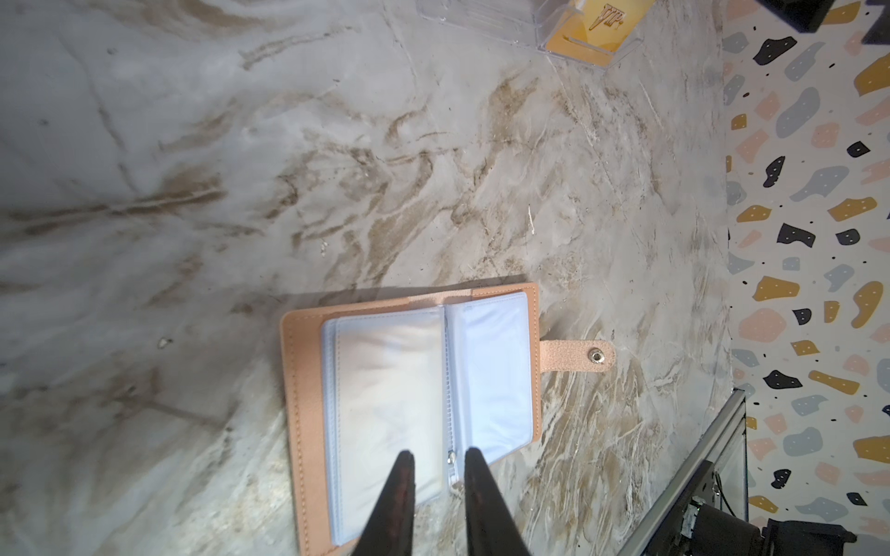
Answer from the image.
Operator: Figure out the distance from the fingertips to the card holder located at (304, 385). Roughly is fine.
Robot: 0.07 m
